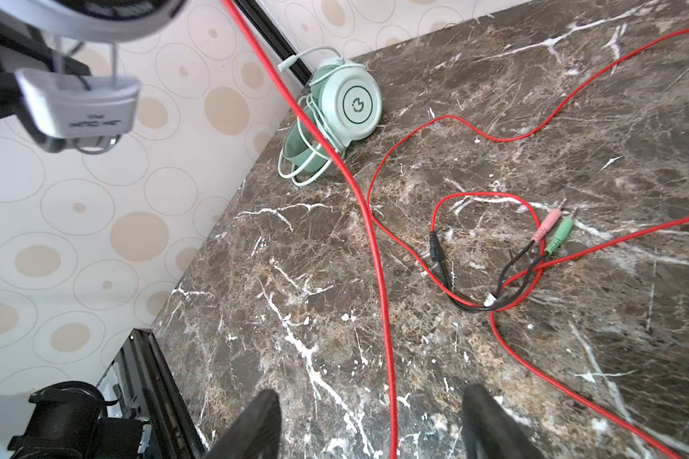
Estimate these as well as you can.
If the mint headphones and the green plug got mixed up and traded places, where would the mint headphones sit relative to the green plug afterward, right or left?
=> right
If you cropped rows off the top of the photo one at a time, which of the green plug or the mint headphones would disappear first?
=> the mint headphones
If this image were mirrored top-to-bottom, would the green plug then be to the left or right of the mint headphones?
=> right
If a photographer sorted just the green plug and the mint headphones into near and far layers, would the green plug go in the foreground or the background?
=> the foreground
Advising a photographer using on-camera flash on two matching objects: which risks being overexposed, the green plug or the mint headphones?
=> the green plug
